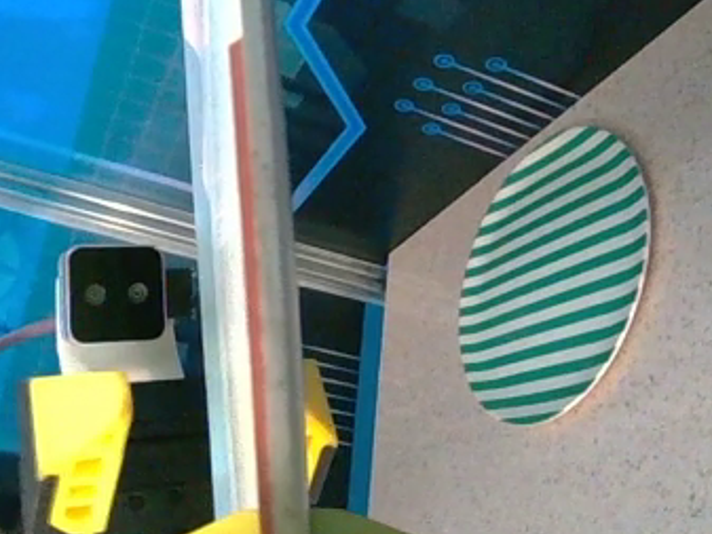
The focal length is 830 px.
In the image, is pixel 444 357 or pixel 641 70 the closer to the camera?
pixel 641 70

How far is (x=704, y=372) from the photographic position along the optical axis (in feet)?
1.738

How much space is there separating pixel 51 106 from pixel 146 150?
11.0 cm

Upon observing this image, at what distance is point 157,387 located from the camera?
1.110 ft

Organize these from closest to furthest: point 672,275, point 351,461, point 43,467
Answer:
point 43,467
point 672,275
point 351,461

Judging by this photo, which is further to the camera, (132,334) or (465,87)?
(465,87)

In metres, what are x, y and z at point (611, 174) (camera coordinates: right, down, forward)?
(0.197, -0.073, 0.660)

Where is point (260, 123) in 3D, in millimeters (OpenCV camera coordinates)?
(-7, -11, 63)

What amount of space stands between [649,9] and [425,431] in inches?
17.30

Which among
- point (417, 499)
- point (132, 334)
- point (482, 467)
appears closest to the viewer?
point (132, 334)

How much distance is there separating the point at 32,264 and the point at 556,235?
580 millimetres

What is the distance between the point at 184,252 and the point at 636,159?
55.8 cm

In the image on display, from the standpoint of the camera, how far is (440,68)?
71.5cm

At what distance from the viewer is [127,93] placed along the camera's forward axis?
787 millimetres

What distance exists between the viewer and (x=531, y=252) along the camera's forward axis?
0.738 meters

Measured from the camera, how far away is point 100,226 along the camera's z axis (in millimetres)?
963

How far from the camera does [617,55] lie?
681mm

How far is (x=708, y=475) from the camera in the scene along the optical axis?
1.662ft

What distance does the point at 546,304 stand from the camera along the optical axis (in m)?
0.698

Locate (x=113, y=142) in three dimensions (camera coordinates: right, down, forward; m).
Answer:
(-0.261, -0.134, 0.867)

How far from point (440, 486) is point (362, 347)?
309 millimetres

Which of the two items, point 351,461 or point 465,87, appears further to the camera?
point 351,461

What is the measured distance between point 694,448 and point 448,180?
1.381ft
